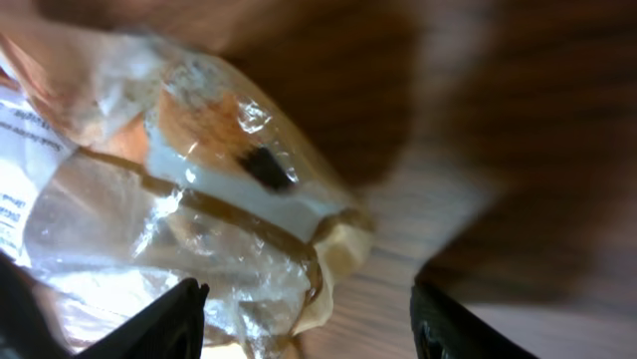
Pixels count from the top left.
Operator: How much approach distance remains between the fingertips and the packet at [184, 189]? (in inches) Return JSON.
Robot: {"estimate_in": 1.1}
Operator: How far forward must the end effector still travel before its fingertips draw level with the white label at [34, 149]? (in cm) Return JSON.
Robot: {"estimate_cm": 6.5}
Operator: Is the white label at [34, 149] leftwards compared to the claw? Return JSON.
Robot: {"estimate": true}
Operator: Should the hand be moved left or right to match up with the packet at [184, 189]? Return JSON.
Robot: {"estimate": "left"}
